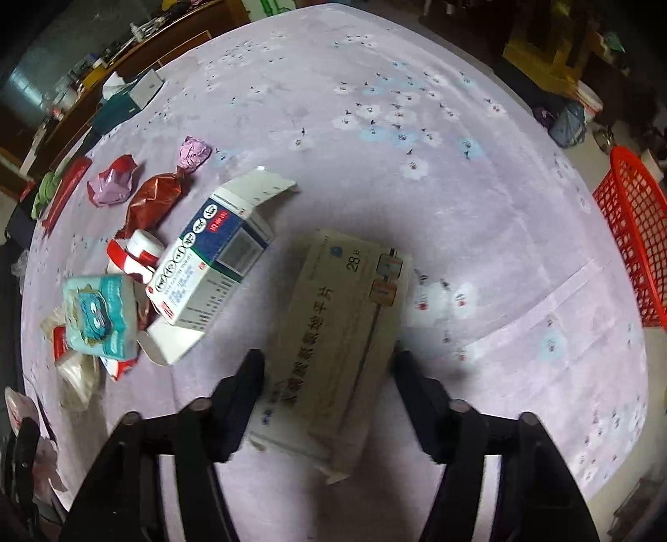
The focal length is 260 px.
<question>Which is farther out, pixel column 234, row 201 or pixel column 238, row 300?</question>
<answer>Pixel column 238, row 300 is further away.</answer>
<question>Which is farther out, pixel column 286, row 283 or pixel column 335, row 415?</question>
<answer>Pixel column 286, row 283 is further away.</answer>
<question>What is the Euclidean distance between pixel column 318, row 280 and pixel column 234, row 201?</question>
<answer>That's roughly 63 mm.</answer>
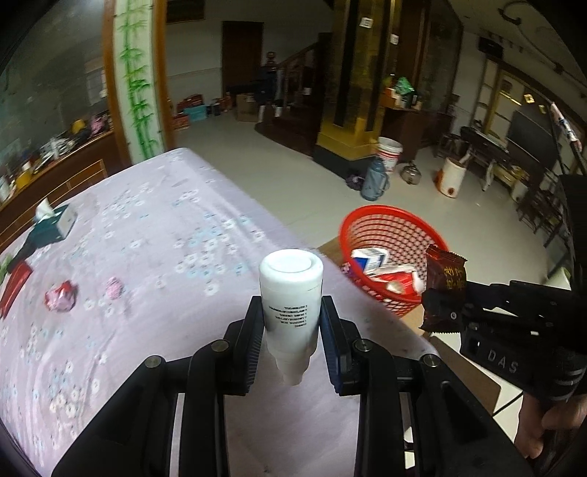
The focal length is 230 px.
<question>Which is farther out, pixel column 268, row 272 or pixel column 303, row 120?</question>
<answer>Pixel column 303, row 120 is further away.</answer>
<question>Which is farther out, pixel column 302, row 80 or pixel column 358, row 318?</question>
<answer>Pixel column 302, row 80 is further away.</answer>
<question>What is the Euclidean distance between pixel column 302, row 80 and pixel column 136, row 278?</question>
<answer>That's roughly 3461 mm.</answer>
